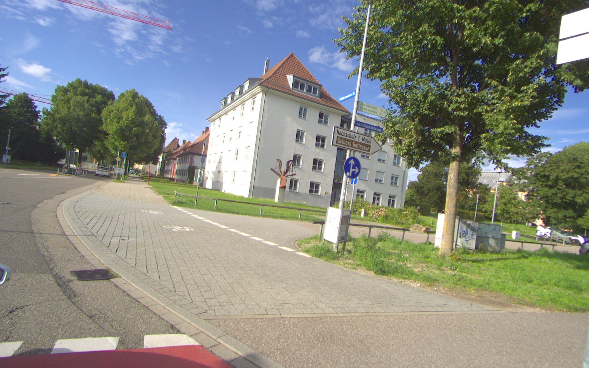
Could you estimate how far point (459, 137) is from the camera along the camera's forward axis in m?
9.10

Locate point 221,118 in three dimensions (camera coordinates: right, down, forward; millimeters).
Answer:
(-11602, -11019, 47145)

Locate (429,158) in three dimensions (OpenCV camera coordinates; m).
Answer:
(4.55, -1.13, 10.33)

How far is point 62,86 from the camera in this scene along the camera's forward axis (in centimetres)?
6011

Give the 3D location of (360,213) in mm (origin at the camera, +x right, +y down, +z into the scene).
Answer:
(6517, 2034, 30438)

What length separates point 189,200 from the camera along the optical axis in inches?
773

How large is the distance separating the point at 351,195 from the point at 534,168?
4482cm

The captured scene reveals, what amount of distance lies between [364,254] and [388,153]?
36133 mm

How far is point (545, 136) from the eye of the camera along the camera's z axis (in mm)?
7565

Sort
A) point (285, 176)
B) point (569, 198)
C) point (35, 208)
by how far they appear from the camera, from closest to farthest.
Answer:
1. point (35, 208)
2. point (285, 176)
3. point (569, 198)

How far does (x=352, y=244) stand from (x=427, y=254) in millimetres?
2619

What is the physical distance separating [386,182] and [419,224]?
17505 mm

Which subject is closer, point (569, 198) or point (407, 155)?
point (407, 155)

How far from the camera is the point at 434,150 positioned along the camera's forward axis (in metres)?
9.82

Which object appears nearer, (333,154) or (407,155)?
(407,155)

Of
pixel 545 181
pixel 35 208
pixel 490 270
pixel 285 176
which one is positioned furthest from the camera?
pixel 545 181

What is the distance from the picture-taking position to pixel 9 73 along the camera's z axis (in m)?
39.4

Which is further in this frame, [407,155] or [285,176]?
[285,176]

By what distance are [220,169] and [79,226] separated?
3673 centimetres

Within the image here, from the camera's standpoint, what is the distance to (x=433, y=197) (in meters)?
69.6

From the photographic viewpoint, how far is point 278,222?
15.3m

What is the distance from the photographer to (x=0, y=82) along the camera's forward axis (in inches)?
1566

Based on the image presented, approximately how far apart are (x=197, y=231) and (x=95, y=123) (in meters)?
56.3
